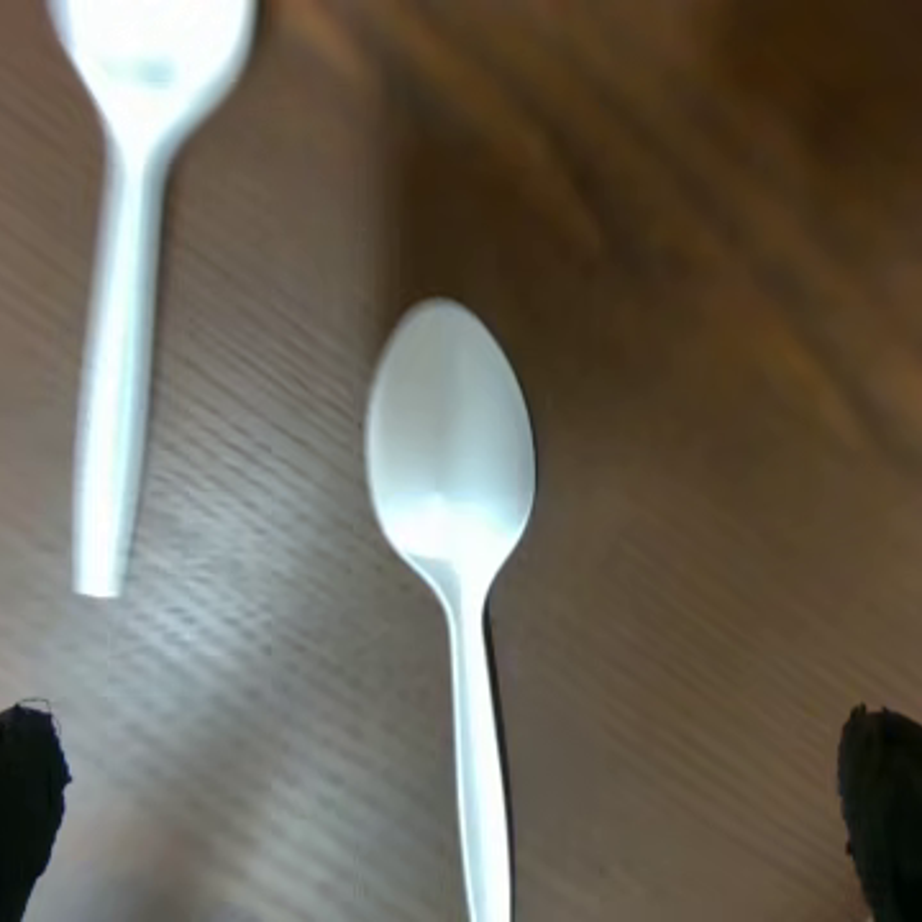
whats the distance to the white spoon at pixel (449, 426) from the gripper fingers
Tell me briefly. The distance separating the white spoon at pixel (449, 426) from the fingertips is 0.10m.
